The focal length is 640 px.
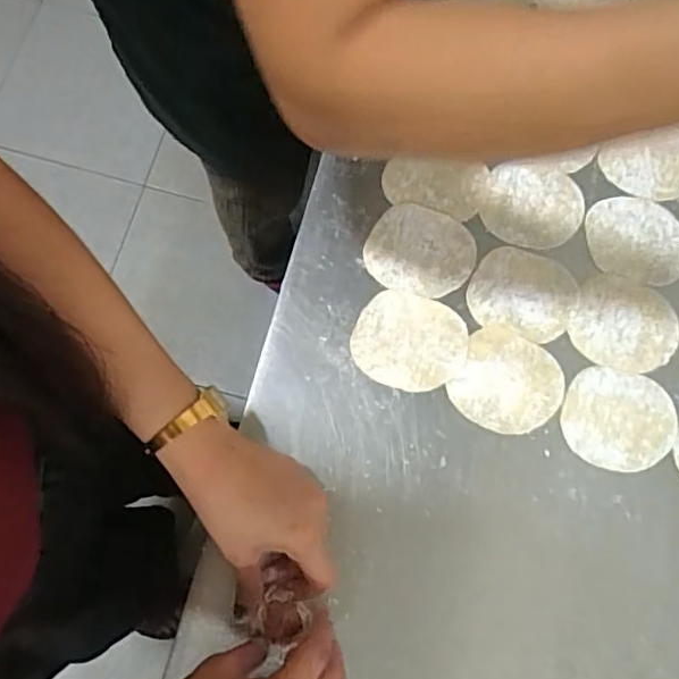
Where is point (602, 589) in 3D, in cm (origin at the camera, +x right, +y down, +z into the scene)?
(18.5, 17.7, 45.6)

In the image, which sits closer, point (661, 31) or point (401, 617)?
point (661, 31)

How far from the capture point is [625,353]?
0.507 meters

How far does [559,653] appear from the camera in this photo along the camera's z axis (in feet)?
1.451

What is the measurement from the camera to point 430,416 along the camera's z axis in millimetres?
483

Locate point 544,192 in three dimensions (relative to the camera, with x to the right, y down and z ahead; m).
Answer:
(0.170, -0.122, 0.540)

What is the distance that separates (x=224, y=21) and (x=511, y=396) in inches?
15.74

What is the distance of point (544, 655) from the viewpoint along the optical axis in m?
0.441

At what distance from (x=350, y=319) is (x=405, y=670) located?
0.252 m

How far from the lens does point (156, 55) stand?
0.638m

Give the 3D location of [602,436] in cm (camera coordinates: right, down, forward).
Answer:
(19.7, 7.3, 48.6)

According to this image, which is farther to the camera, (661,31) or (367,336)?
(367,336)

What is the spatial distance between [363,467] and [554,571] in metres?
0.152

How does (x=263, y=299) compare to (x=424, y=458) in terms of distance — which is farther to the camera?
(x=263, y=299)

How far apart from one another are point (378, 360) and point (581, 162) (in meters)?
0.245

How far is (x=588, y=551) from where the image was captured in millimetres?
461

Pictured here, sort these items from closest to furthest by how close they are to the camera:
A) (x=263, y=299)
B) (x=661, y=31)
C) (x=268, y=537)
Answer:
1. (x=661, y=31)
2. (x=268, y=537)
3. (x=263, y=299)

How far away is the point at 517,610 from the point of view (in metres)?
0.448

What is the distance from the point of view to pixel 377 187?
52.9 cm

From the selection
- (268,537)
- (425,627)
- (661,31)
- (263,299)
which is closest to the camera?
(661,31)

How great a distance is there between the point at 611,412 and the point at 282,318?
26.0cm

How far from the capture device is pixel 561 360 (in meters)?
0.503

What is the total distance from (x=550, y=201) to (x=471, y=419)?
19.6cm
